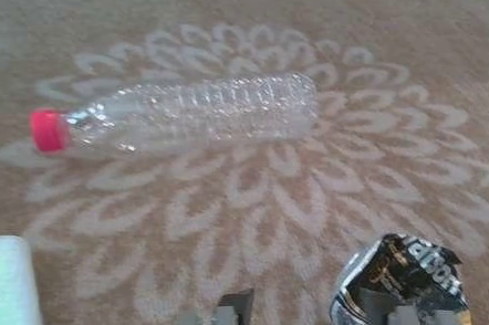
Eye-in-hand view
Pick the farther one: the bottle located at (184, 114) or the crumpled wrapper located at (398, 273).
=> the bottle
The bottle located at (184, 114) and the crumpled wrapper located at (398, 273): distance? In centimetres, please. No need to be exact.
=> 22 centimetres
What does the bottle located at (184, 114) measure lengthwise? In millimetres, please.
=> 237 millimetres
